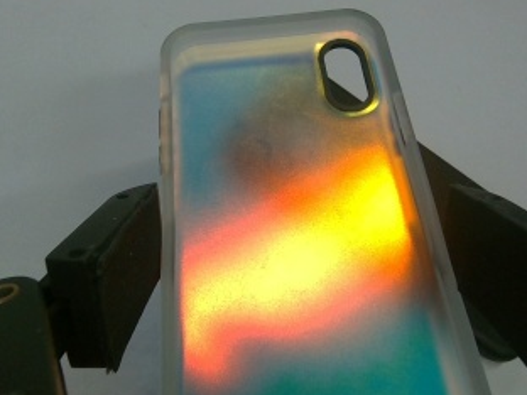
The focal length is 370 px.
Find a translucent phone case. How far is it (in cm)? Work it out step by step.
Location: (294, 227)
Edges: (161, 210), (435, 206)
Apparent size = sqrt((435 - 161)^2 + (210 - 206)^2) = 274 px
Actual size: about 6.6 cm
Depth = focal length * actual size / apparent size = 370 * 6.6 / 274 = 8.9 cm
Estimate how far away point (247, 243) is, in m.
0.086
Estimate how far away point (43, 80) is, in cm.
16.9
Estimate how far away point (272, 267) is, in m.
0.084
